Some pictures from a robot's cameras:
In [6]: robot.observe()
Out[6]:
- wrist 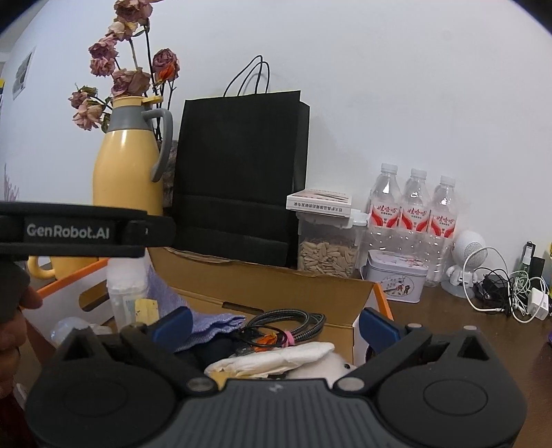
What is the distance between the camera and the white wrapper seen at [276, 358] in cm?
15.8 centimetres.
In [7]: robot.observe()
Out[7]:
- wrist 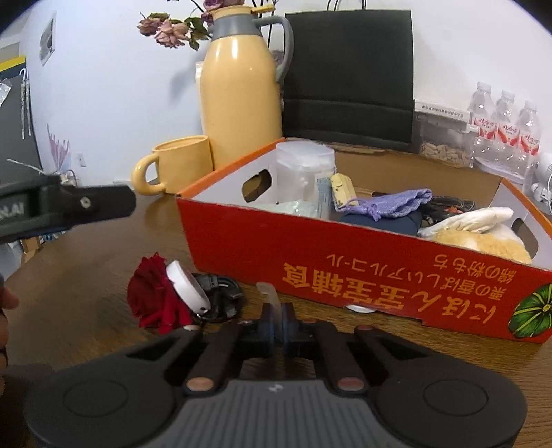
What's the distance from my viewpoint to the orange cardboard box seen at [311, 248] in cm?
15.4 centimetres.
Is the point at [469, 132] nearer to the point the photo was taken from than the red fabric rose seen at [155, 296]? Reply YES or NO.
NO.
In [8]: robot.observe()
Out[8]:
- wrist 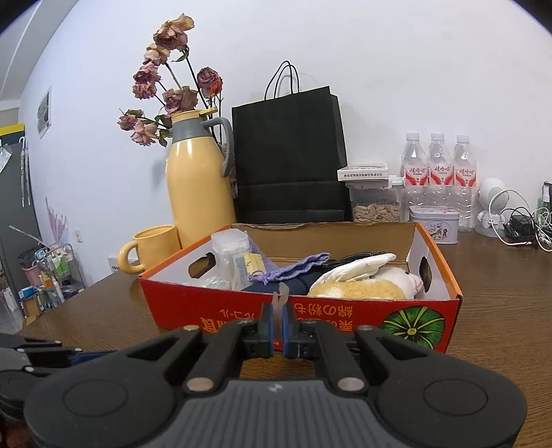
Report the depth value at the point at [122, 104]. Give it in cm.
81.6 centimetres.
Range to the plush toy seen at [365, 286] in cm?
22.3 centimetres.
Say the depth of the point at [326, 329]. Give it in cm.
9.2 centimetres.
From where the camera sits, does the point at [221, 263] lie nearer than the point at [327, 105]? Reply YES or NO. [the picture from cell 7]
YES.
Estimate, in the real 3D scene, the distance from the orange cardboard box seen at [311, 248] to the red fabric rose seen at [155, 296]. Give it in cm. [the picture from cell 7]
10.1 centimetres.
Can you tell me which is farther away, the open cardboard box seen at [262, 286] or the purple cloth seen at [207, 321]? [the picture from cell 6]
The open cardboard box.
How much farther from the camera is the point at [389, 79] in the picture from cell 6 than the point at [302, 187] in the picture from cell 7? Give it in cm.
17.6 centimetres.
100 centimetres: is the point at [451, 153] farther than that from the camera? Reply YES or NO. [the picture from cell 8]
NO.
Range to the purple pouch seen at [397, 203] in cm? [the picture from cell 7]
18.6 centimetres.
